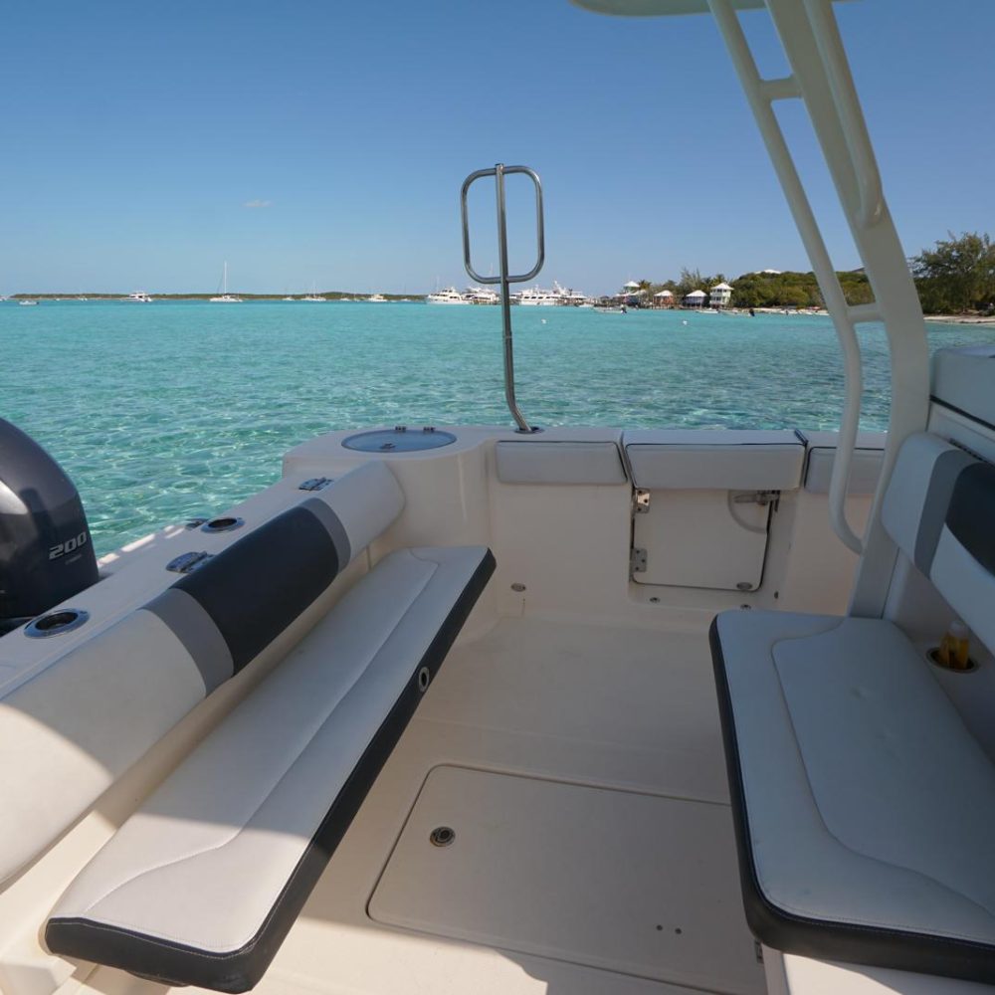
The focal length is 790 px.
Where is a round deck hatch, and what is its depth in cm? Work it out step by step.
Pixel: (399, 440)
Opposite edges: (342, 443), (455, 437)
Size in pixels = √((455 − 342)² + (443 − 437)²) = 113 px
Physical size ≈ 35.7 cm
Depth = focal length × physical size / size in pixels = 790 × 35.7 / 113 = 249.6 cm
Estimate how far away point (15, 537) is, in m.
1.707
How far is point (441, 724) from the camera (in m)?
2.040
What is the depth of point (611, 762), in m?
1.897
